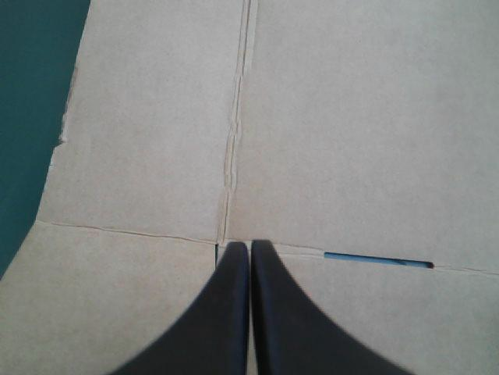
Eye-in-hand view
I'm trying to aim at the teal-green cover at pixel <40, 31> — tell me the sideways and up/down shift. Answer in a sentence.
Correction is 14.4 cm to the left and 6.5 cm up.
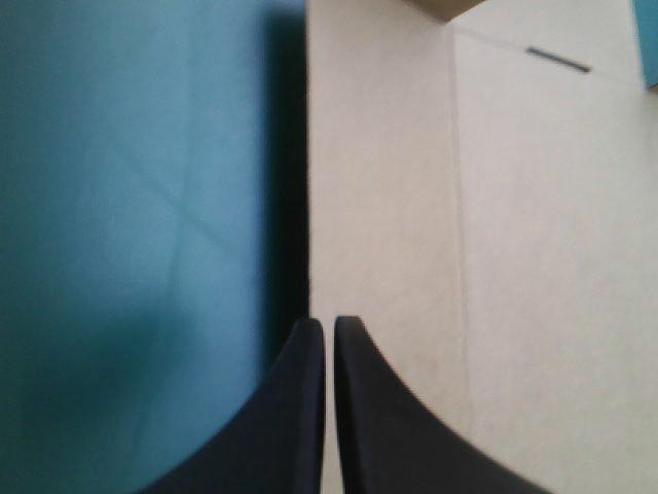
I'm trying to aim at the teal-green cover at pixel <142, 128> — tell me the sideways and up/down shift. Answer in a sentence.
Correction is 7.1 cm to the left and 3.6 cm up.
